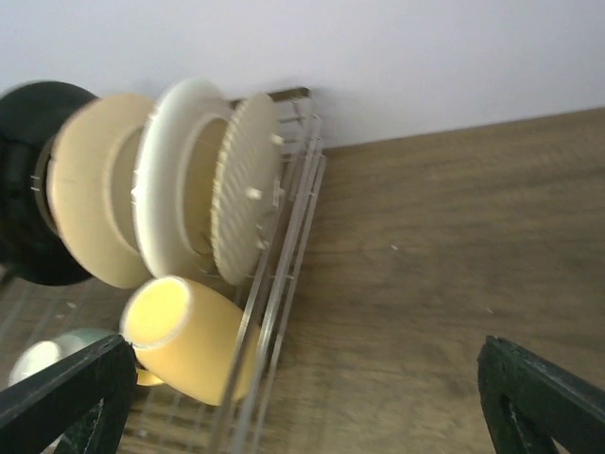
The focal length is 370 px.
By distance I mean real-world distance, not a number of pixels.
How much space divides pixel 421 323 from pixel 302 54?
30.3cm

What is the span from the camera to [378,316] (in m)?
0.339

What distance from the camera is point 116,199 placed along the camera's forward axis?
0.326m

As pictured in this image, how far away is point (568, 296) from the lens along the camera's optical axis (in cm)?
29.4

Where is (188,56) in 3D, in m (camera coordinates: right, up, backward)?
(-0.131, 0.199, -0.427)

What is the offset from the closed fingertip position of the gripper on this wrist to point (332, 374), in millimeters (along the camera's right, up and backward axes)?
(26, -94, -226)

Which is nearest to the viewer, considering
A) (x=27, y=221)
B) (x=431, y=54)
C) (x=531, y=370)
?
(x=531, y=370)

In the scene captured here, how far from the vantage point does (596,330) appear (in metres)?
0.274

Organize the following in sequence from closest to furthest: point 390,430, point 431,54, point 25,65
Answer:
point 390,430 < point 431,54 < point 25,65

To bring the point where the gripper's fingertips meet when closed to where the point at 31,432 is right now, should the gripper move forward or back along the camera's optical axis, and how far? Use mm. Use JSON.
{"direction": "back", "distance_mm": 34}

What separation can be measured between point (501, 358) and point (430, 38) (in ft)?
1.206

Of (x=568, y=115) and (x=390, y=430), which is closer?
(x=390, y=430)

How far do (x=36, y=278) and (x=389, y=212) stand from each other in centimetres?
37.7

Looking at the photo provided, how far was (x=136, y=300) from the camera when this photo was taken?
0.889 ft

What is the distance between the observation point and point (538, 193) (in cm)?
35.7

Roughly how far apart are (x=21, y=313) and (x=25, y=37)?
0.364 metres

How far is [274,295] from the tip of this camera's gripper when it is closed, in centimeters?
19.6

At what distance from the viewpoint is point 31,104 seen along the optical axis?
35.0 cm

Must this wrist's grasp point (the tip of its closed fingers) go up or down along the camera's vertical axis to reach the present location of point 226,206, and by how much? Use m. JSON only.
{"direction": "up", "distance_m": 0.049}

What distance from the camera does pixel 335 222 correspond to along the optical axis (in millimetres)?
422

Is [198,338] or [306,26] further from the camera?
[306,26]

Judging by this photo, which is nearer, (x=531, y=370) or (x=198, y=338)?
(x=531, y=370)

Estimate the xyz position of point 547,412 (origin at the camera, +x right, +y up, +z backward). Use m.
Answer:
(0.047, -0.035, -0.069)

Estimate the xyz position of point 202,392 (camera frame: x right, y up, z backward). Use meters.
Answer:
(-0.075, -0.128, -0.282)

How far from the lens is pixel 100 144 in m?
0.316

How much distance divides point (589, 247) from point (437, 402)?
18.6cm

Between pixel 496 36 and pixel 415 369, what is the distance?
0.322m
